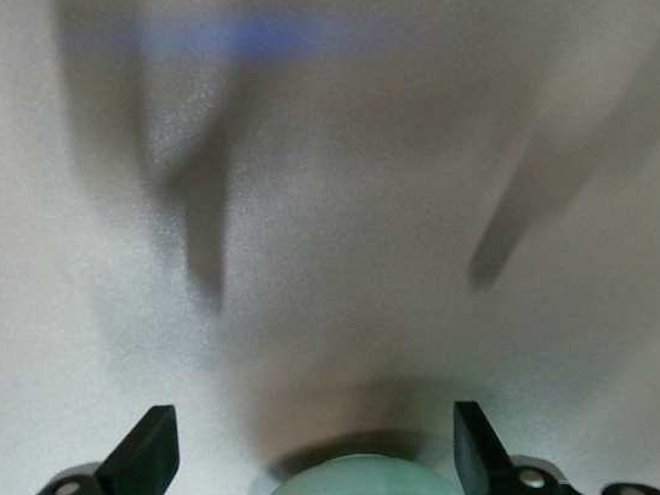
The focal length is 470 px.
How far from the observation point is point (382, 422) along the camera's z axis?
0.692ft

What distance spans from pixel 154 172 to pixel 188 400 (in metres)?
0.109

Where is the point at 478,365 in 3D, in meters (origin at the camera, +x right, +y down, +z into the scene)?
(0.060, 0.047, 0.187)

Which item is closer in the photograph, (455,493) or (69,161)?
(69,161)

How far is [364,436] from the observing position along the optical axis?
0.217 meters

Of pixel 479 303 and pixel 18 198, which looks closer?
pixel 18 198

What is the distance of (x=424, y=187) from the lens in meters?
0.132

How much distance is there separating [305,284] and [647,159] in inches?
4.28

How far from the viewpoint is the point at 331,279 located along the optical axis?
154 millimetres

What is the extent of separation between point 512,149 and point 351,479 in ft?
0.458

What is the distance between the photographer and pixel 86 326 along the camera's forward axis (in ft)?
0.542

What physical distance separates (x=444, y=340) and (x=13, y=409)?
0.575 feet

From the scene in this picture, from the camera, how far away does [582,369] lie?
0.625 feet

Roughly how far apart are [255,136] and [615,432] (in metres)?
0.223

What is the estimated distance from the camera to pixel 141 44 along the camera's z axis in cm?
10.4

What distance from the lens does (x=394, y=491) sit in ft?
0.589

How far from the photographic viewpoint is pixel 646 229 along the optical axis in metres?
0.145

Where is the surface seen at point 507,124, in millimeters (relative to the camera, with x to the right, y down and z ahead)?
(47, -32, 120)

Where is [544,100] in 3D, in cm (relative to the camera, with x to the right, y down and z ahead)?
(5.5, -3.8, 11.7)

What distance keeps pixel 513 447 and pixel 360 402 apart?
3.40 inches

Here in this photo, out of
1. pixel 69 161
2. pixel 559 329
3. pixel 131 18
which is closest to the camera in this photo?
pixel 131 18

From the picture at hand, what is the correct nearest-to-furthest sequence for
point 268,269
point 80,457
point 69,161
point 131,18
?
1. point 131,18
2. point 69,161
3. point 268,269
4. point 80,457

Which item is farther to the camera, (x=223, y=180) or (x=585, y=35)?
(x=223, y=180)
